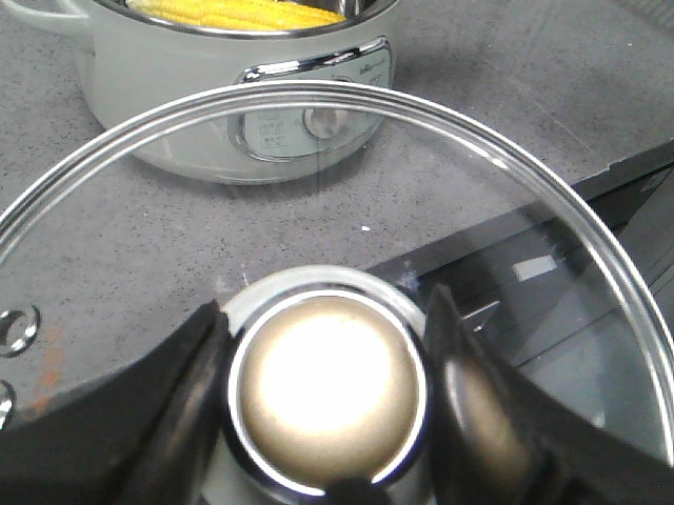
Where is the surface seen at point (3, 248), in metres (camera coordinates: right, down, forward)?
(-0.103, 0.006, 0.160)

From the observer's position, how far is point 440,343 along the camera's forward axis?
0.108m

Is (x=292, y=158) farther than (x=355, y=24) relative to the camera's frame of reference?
Yes

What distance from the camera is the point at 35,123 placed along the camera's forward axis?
16.42 inches

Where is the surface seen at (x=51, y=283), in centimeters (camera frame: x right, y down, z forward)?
(-18.0, 3.4, 32.7)

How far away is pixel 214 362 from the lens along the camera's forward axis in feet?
0.328

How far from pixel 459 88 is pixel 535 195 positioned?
35.3 centimetres

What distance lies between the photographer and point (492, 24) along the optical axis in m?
0.610

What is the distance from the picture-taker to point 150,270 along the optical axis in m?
0.341

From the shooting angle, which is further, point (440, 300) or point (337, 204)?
point (337, 204)

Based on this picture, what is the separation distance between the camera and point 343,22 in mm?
311

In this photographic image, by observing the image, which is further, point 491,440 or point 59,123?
point 59,123

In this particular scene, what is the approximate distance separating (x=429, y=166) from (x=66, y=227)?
28.2 centimetres

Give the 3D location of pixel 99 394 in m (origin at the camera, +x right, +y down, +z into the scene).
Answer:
(-0.036, 0.025, 0.079)

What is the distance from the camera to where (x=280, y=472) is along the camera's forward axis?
0.096 meters

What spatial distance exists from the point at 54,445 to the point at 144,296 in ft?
0.909

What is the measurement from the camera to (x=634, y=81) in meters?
0.561

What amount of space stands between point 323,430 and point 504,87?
494mm

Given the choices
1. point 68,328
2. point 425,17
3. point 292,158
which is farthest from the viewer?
point 425,17

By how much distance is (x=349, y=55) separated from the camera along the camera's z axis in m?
0.320

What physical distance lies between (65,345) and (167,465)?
261 mm

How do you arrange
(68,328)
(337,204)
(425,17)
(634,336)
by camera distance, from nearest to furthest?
(634,336) < (68,328) < (337,204) < (425,17)

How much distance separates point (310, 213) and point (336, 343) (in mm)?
286
